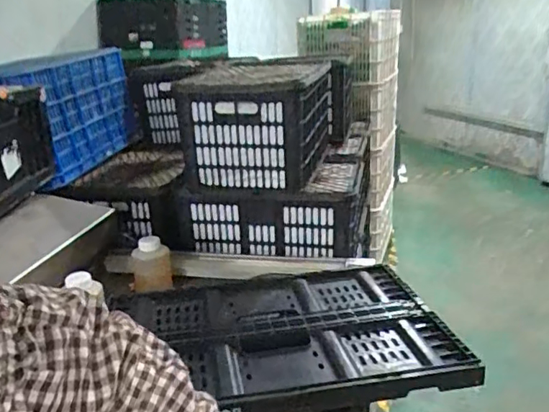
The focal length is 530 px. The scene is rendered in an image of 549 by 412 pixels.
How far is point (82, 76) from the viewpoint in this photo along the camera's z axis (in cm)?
186.6

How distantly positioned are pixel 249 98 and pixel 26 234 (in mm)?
645

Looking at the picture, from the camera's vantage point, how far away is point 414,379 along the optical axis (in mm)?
793

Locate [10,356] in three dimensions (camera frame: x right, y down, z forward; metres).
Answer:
(-0.136, 0.077, 0.273)

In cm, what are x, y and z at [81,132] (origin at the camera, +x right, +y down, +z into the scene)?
(-63.8, -24.2, 175.8)

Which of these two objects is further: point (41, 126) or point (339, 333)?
point (41, 126)

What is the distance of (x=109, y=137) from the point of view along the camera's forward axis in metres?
1.94

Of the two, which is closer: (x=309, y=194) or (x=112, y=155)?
(x=309, y=194)

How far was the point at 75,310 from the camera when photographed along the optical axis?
0.32 m

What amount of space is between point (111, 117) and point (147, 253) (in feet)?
2.76

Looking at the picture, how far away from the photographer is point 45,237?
1.28m

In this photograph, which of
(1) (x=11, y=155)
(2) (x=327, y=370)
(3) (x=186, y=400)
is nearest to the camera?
(3) (x=186, y=400)

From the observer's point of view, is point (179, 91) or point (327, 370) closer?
point (327, 370)

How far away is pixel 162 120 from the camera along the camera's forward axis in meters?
2.22

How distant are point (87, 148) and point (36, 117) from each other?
0.38 meters

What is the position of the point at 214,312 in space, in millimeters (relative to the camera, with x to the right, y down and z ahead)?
(-119, 212, 1060)

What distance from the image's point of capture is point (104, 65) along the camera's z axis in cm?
200.3

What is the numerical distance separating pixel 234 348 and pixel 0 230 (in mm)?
715

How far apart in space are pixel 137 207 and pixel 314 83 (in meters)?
0.64

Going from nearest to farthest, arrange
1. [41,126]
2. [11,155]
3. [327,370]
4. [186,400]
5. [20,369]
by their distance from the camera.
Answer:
[20,369] → [186,400] → [327,370] → [11,155] → [41,126]

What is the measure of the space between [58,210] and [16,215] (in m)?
0.10

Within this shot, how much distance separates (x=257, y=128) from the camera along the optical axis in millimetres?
1385

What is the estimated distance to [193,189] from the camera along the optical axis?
4.922 ft
